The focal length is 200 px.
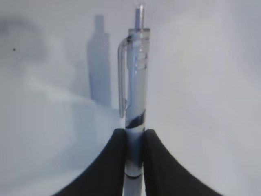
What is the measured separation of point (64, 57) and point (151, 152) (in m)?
0.097

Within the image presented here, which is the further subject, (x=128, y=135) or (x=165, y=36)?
(x=165, y=36)

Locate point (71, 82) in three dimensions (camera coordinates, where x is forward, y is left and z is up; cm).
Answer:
(15.3, 4.5, 0.7)

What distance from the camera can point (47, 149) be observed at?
6.49 inches

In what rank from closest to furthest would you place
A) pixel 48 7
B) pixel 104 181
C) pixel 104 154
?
pixel 104 181 < pixel 104 154 < pixel 48 7

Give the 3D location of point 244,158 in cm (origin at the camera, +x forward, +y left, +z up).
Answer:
(18.5, -10.4, -6.1)

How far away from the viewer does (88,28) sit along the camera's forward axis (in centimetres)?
14.4

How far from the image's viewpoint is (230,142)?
17.9cm

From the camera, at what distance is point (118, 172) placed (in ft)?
0.258

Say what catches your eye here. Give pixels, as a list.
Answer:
- clear pen (136,102)

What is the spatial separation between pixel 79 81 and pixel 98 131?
0.044m

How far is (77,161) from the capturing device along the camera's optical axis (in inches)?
6.68

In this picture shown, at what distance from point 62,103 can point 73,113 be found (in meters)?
0.012

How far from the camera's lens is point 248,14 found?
0.502 feet

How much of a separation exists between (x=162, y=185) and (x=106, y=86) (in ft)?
0.330

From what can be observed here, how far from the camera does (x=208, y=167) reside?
183 millimetres

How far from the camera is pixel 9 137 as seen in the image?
0.159 metres
